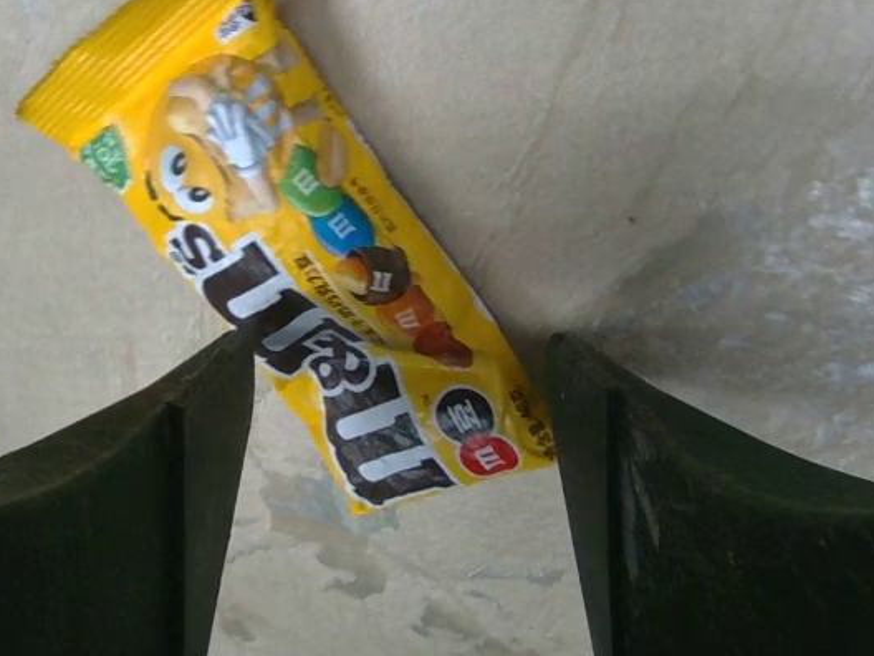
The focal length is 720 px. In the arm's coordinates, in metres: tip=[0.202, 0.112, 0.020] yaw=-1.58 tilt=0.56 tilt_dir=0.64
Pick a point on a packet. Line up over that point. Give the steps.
Packet: at (186, 101)
Going straight down, the gripper lands at: (399, 343)
Error right in the image ≈ -0.037 m
Error up in the image ≈ 0.050 m
Image right, in the arm's axes = (cos(yaw), sin(yaw)) = (cos(-1.58), sin(-1.58)) = (-0.009, -1.000)
Image up, in the arm's axes = (-sin(yaw), cos(yaw)) = (1.000, -0.009)
Move = error right × image right + error up × image up = -0.037 × (-0.009, -1.000) + 0.050 × (1.000, -0.009) = (0.050, 0.037) m
Target = tip + move = (0.202, 0.112) + (0.050, 0.037) = (0.252, 0.149) m
Length of the move = √(0.050² + 0.037²) = 0.062 m
Lined up already (within 0.02 m)? 0.062 ≥ 0.02, so no
